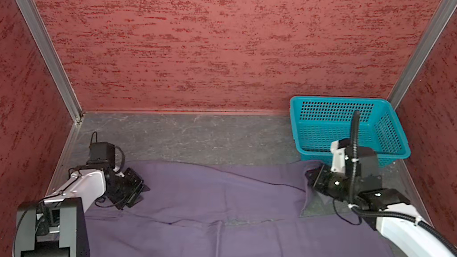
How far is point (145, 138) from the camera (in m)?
1.167
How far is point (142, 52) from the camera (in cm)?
106.1
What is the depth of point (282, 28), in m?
0.986
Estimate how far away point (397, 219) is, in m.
0.563
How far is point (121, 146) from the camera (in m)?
1.139
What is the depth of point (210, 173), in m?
1.056
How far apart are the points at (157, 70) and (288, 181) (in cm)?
58.2
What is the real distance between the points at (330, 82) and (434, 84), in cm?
31.4
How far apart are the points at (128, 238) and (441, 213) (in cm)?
93.1
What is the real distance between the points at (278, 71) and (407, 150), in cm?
48.0
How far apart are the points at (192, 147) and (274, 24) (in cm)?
48.2
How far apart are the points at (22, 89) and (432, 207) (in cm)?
129.7
